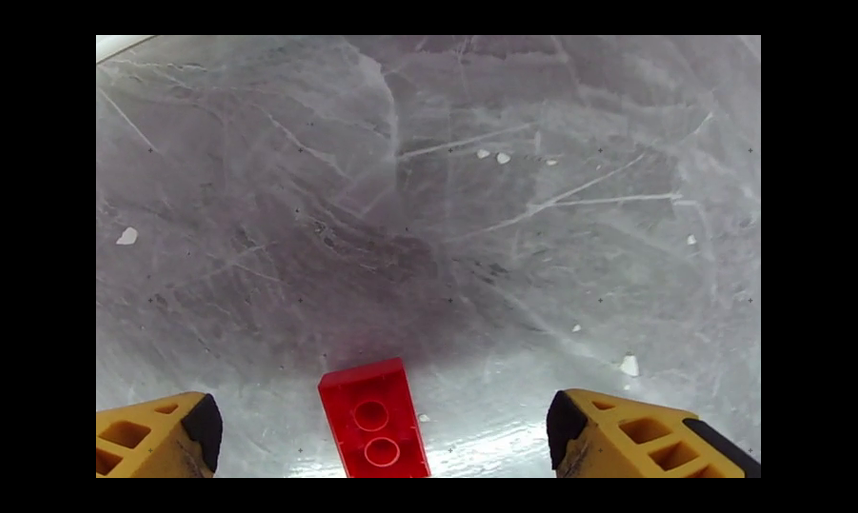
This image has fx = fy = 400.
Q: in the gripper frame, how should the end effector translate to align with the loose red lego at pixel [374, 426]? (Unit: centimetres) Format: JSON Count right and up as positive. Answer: {"right_cm": -1, "up_cm": -4}
